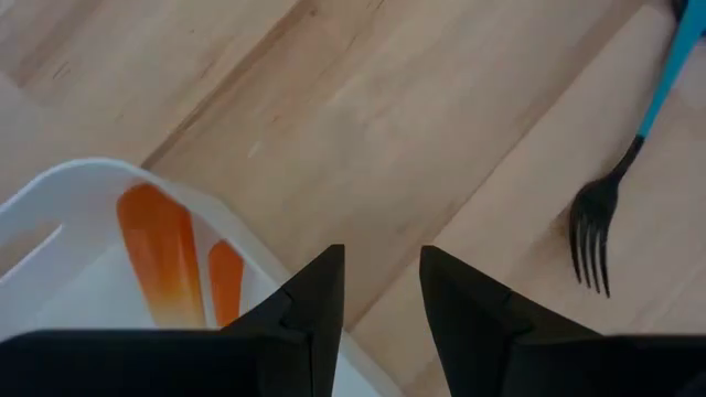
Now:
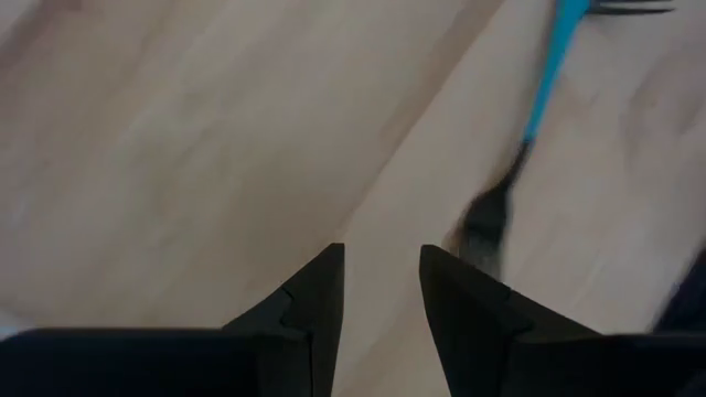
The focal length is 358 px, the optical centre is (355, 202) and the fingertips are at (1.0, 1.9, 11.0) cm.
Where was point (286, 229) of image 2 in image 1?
[426, 191]
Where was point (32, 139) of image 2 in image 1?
[274, 99]
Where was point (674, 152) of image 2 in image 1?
out of view
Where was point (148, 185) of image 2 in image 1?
[340, 142]
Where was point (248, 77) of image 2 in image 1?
[422, 70]
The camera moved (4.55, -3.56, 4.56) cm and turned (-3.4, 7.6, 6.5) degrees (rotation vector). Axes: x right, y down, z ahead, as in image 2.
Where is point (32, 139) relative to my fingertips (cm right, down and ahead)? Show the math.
Same point in image 1: (274, 99)
Lens distortion: small
Without the rotation = (274, 99) rotated by (3.4, -7.6, -6.5) degrees = (207, 84)
Parallax in x = 207 - 32 = 175 px
Pixels from centre = 207 - 355 = -148 px
Depth = (focal length × move right - pixels from centre × move ahead) / parallax = (358 × 4.55 - (-148) × 4.56) / 175 = (1628.9 - (-674.88)) / 175 = 2303.78 / 175 = 13.2 cm
Right of the camera ≈ -12.1 cm
Down from the camera ≈ -2.3 cm
Offset = (right, down, depth) - fingertips = (-12.1, -2.3, 13.2) - (1.0, 1.9, 11.0) = (-13.1, -4.2, 2.2) cm
Between the fingers? no
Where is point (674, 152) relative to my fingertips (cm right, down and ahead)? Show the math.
Same point in image 1: out of view, so can't triangulate
Depth ≈ 20.8 cm
Right of the camera ≈ 18.8 cm
Down from the camera ≈ -2.9 cm
Offset = (right, down, depth) - fingertips = (18.8, -2.9, 20.8) - (1.0, 1.9, 11.0) = (17.8, -4.8, 9.8) cm
Between the fingers? no
